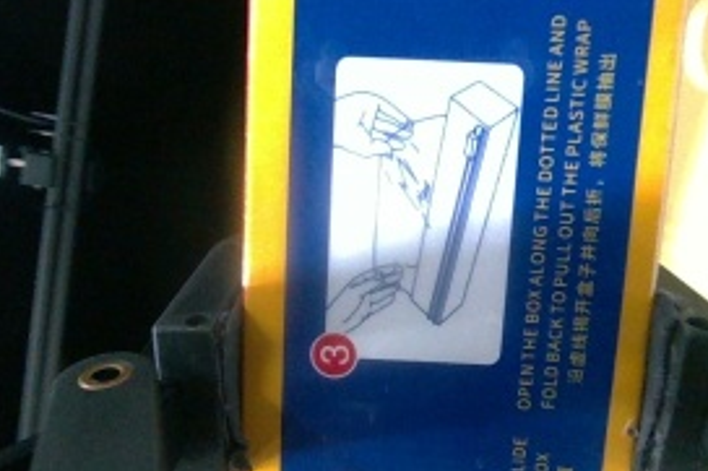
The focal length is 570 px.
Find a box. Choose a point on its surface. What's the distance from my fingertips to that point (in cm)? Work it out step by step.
Where the fingertips would meet: pixel (408, 279), depth ≈ 11.2 cm
Box: pixel (467, 58), depth ≈ 7.4 cm
Forward = object depth - fingertip depth = 7.4 - 11.2 = -3.8 cm
Right of the fingertips ≈ 0.5 cm
Down from the fingertips ≈ -3.1 cm
Straight-line distance = sqrt(forward^2 + right^2 + down^2) = sqrt((-3.8)^2 + 0.5^2 + (-3.1)^2) = 4.9 cm
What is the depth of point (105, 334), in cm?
87.2
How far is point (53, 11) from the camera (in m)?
0.767
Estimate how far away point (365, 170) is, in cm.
7.7
